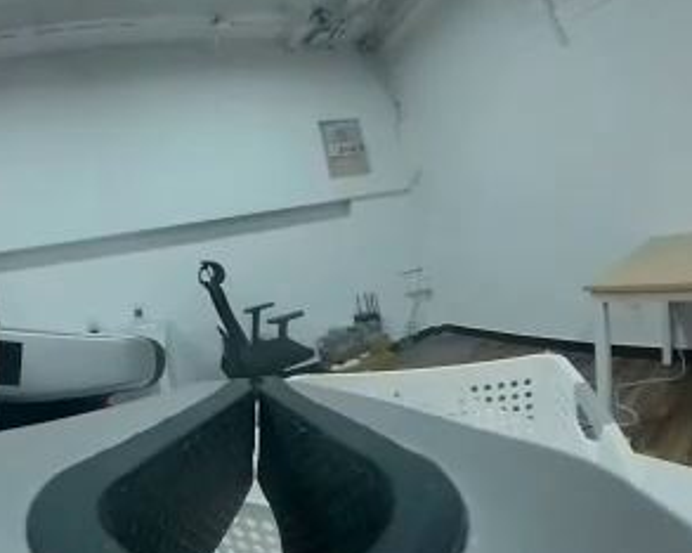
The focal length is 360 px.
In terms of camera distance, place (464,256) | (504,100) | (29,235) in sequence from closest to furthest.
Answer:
1. (29,235)
2. (504,100)
3. (464,256)

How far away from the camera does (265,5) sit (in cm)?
236.9

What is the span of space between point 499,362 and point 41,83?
11.025 ft

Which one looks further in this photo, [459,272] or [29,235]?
[459,272]

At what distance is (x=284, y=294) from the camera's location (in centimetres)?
303.2

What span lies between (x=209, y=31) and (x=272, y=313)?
252.9 centimetres

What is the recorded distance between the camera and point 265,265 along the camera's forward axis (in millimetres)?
2952

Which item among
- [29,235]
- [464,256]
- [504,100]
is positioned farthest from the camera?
[464,256]

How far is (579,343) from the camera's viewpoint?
254.0 centimetres

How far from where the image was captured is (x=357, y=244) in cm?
334.3

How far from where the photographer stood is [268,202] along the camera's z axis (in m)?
2.894

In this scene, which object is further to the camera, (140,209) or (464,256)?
(464,256)

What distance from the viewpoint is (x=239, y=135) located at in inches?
108.21

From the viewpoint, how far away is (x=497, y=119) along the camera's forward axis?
262.0 centimetres

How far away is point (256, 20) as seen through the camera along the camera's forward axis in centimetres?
234.6

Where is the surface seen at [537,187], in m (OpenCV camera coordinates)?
(1.418, -0.593, 2.531)

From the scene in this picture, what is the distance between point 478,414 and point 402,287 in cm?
313.4

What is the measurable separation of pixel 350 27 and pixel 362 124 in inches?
38.14

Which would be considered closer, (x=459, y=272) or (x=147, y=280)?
(x=147, y=280)

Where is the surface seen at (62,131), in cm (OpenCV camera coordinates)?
(-216.2, -107.5, 203.9)

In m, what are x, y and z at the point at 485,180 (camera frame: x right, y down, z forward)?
(1.167, -0.747, 2.897)

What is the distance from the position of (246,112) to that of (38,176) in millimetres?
1816

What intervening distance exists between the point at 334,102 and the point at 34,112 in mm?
2691
